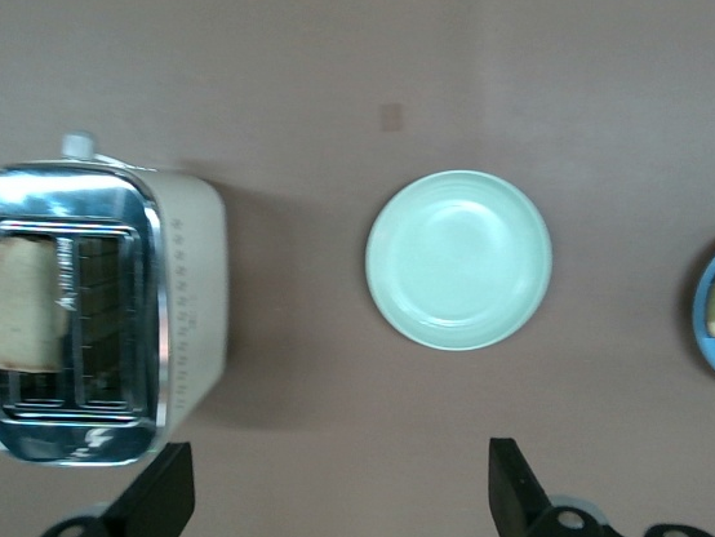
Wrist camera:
The distance between the lens and pixel column 408, row 216 is 22 inches.
The image puts pixel column 187, row 408 at a depth of 19 inches.
Measured in 3D, the distance from pixel column 56, row 436 to pixel column 416, row 433 is 14 inches.
The depth of pixel column 56, row 436 is 16 inches.
In the comparison between pixel column 107, row 362 and pixel column 216, row 311, the closer to the camera is pixel column 107, row 362.
